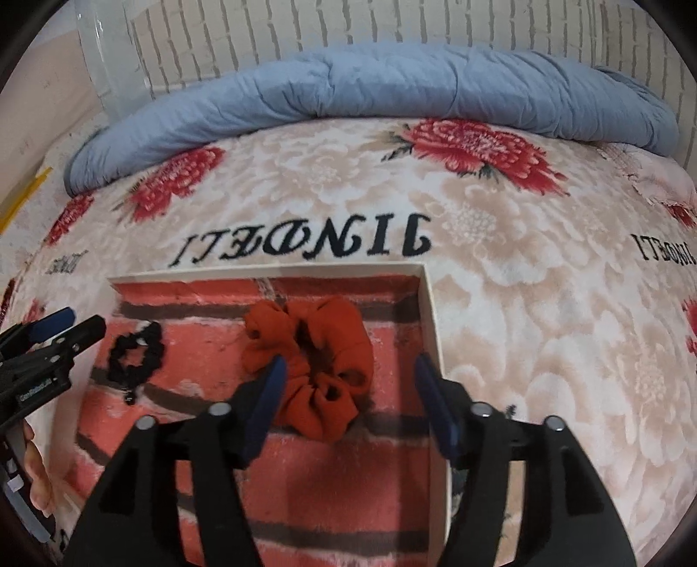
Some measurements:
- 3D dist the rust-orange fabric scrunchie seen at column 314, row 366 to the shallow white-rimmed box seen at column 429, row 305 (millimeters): 77
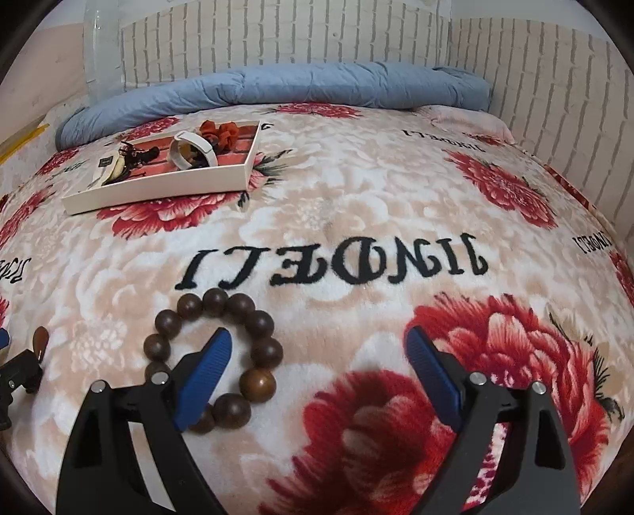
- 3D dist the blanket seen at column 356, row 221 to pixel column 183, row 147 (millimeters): 285
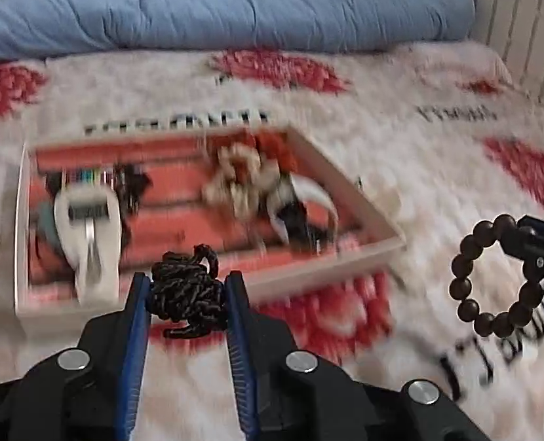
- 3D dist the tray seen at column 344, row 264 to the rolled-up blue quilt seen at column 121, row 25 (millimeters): 667
